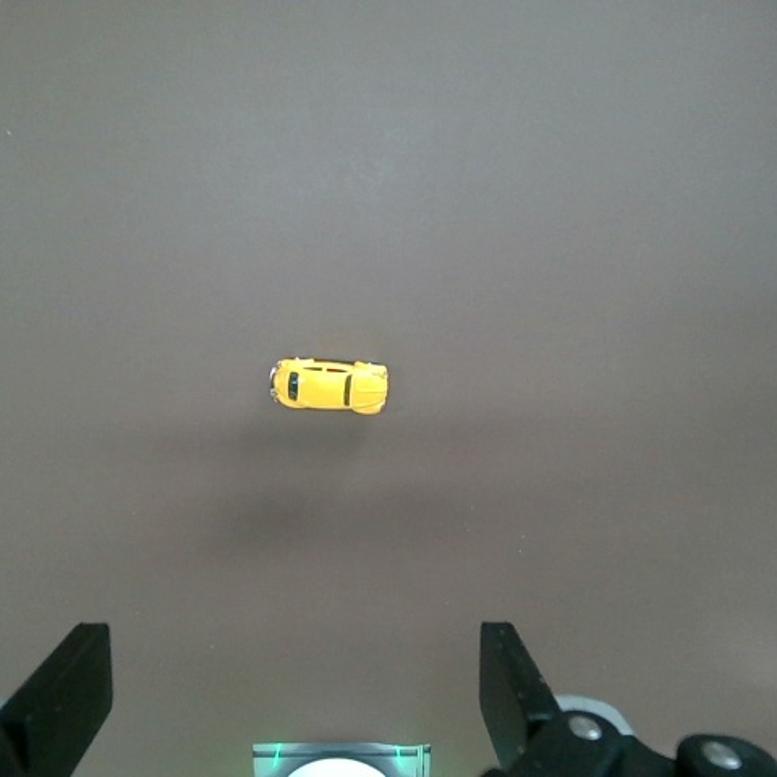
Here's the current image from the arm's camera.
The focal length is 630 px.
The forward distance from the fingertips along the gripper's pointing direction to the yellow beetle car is sixteen inches.
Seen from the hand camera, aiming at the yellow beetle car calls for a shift up.
